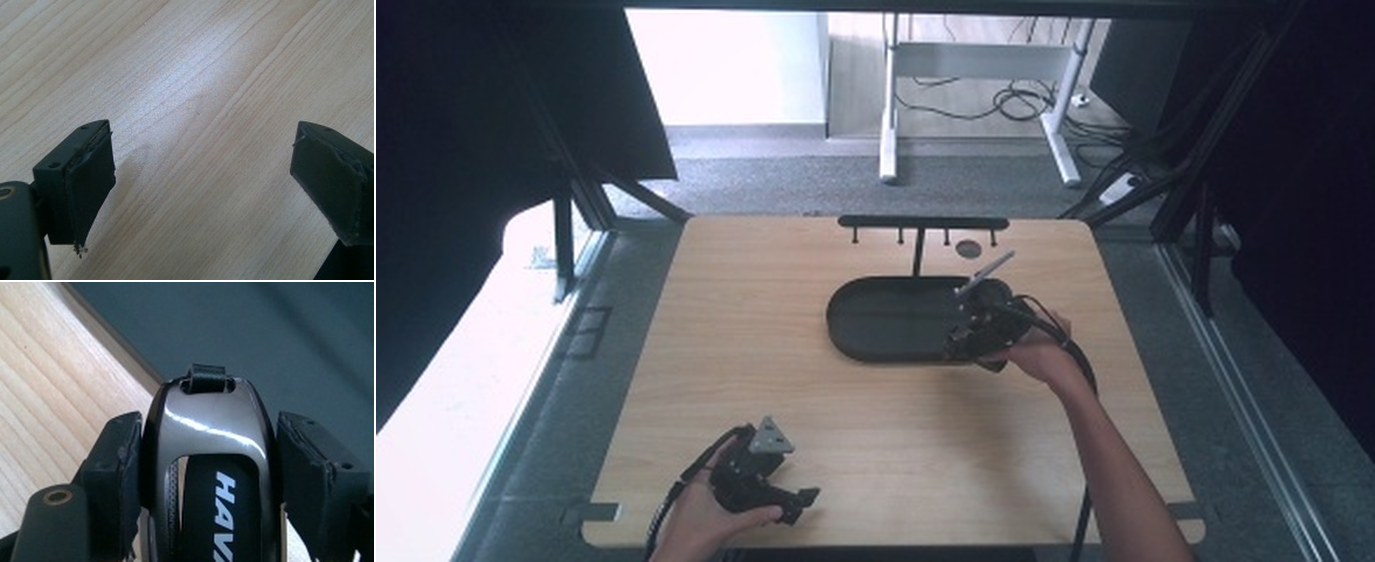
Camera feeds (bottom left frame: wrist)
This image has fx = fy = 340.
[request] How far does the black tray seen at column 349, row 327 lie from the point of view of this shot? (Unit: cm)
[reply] 20.7
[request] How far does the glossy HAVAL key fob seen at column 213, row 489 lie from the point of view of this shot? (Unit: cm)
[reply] 8.8
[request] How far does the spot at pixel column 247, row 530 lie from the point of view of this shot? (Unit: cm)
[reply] 8.7
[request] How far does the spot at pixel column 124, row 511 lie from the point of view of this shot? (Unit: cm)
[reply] 7.6
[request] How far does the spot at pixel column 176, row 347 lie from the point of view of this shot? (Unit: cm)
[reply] 20.1
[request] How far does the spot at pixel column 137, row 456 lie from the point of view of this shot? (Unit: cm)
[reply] 8.9
